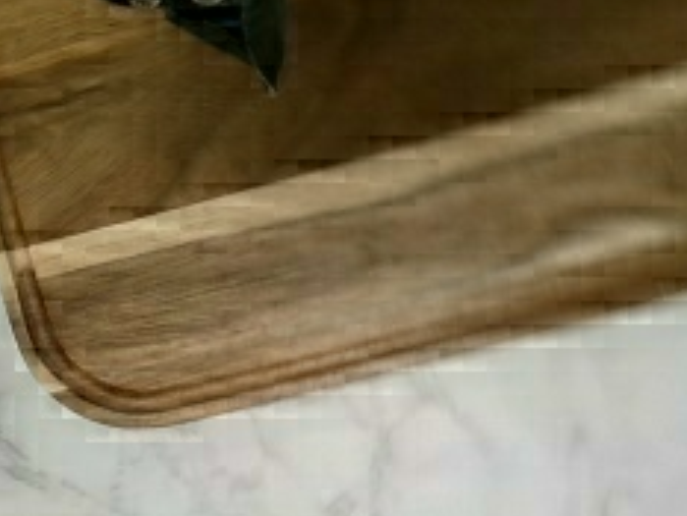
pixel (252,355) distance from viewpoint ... 38.3 cm.
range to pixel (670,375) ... 39.9 cm.
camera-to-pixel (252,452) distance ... 39.6 cm.
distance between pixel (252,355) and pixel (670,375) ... 18.2 cm.
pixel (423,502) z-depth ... 39.5 cm.
